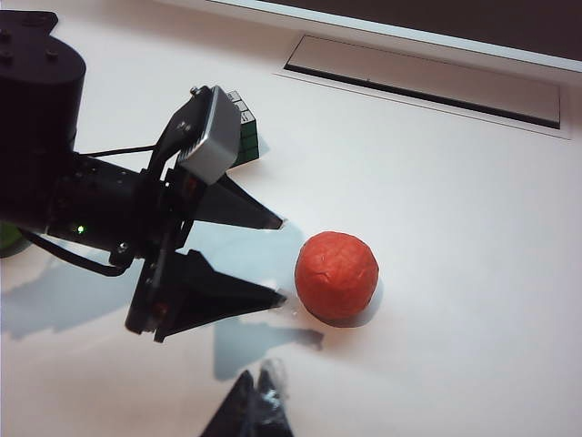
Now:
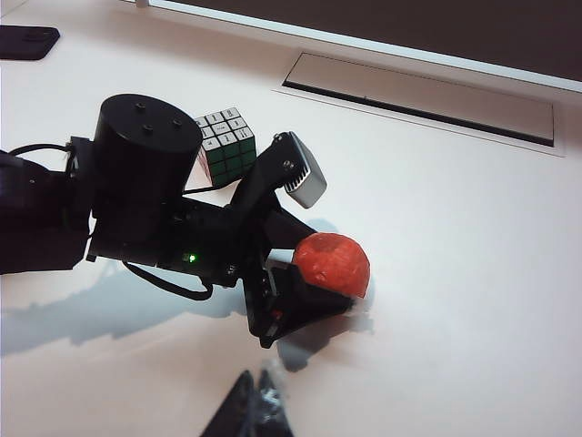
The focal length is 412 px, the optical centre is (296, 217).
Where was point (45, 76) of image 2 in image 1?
hidden
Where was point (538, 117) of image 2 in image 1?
[545, 99]
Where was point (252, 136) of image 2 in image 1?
[253, 120]
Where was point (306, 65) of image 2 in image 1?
[308, 47]
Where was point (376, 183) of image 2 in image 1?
[379, 167]
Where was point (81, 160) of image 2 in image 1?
moved
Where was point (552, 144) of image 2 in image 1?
[558, 126]
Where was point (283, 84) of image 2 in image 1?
[284, 67]
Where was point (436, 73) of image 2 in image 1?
[441, 55]
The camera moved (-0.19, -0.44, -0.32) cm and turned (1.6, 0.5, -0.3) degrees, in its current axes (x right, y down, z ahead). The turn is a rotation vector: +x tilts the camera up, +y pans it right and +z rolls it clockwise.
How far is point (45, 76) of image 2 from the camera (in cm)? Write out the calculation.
In image 1: hidden, so can't triangulate
Estimated depth ≈ 60.1 cm
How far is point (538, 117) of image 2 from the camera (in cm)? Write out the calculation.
In image 1: (545, 99)
Lens distortion: small
Without the rotation = (545, 99) rotated by (-1.6, -0.5, 0.3) degrees = (539, 113)
Shift in y = 113 - 117 = -4 px, too small to triangulate
Estimated depth ≈ 55.9 cm
